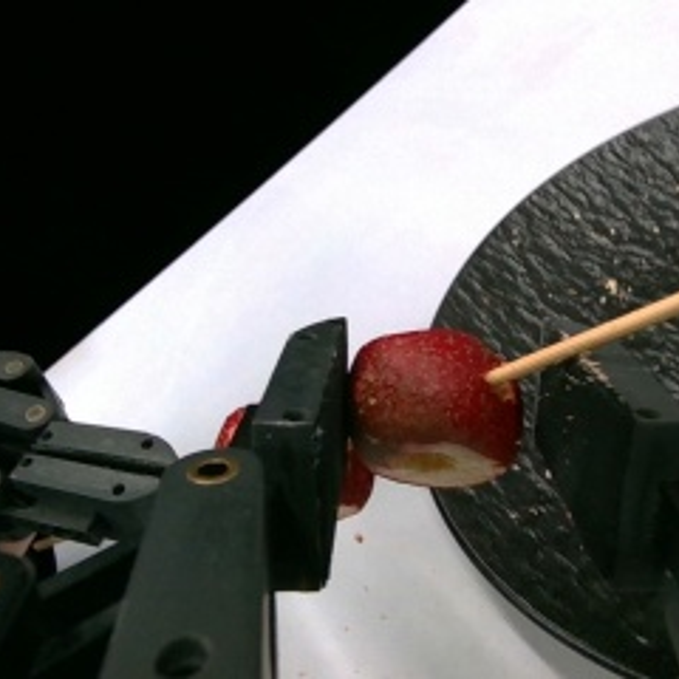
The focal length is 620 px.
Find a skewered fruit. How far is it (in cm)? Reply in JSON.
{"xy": [431, 408], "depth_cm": 9.3}
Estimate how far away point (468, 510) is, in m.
0.17
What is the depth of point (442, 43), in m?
0.51
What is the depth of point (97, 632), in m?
0.06
